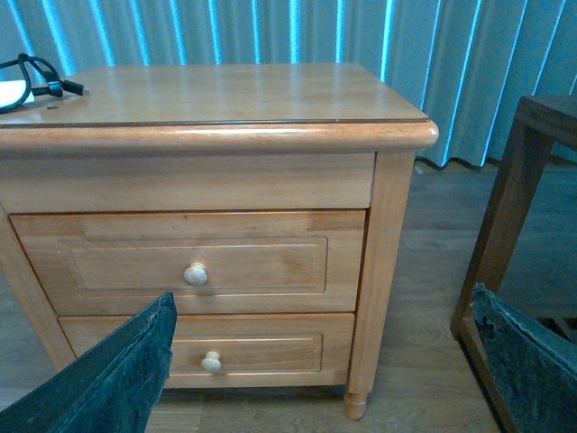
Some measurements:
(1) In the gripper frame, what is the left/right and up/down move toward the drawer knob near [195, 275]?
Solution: 110 mm left and 175 mm down
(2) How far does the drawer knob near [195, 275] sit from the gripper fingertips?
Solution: approx. 308 mm
